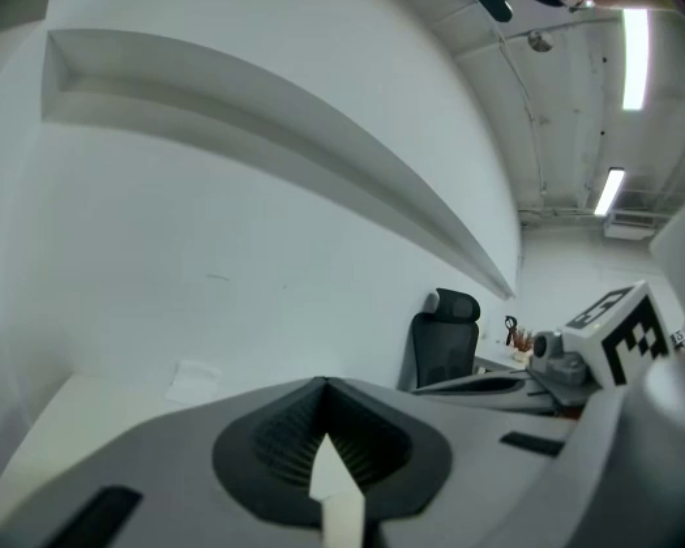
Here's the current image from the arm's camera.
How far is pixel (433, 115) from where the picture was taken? 65.7 centimeters.
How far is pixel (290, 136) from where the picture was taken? 46.4 centimeters.
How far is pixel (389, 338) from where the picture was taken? 78.8 centimeters.
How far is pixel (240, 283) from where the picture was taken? 42.9 centimeters.
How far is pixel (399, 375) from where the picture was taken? 87.5 centimeters.
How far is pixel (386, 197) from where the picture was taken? 71.6 centimeters.
